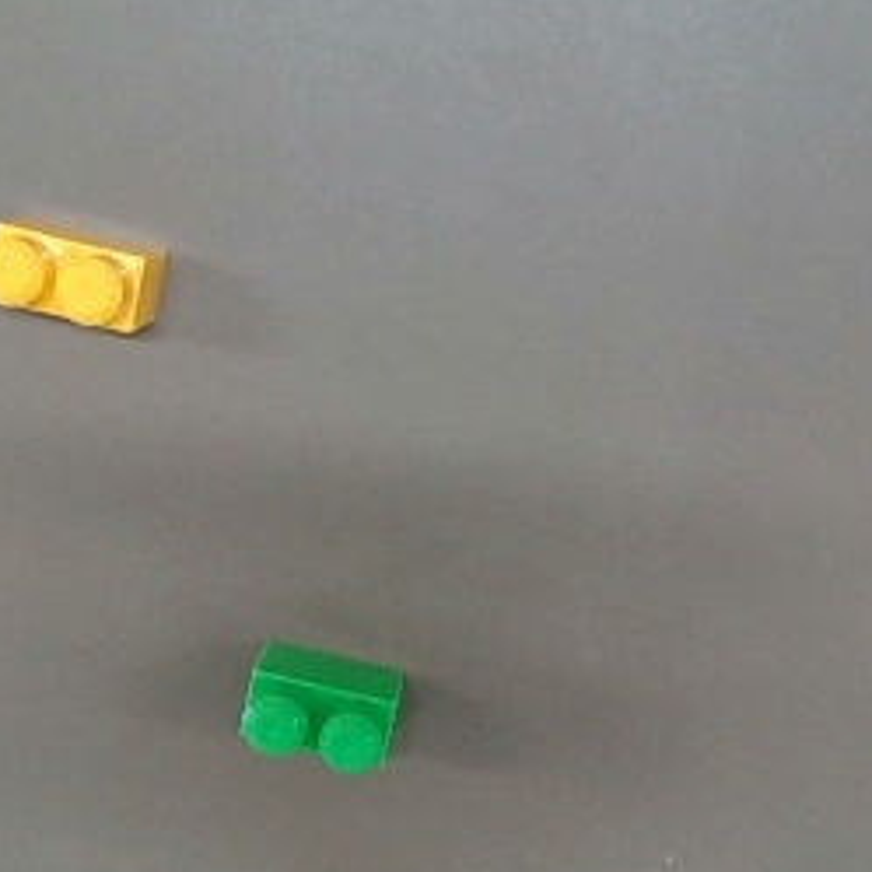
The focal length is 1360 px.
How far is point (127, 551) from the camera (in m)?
0.595
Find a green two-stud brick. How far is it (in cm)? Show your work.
Position in the image: (320, 702)
Edge pixels: (250, 693), (393, 725)
Size in pixels = √((393 − 250)² + (725 − 693)²) = 147 px
Real size ≈ 6.1 cm
Depth = focal length × real size / size in pixels = 1360 × 6.1 / 147 = 56.4 cm
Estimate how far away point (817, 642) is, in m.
0.596
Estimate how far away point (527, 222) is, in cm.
56.1
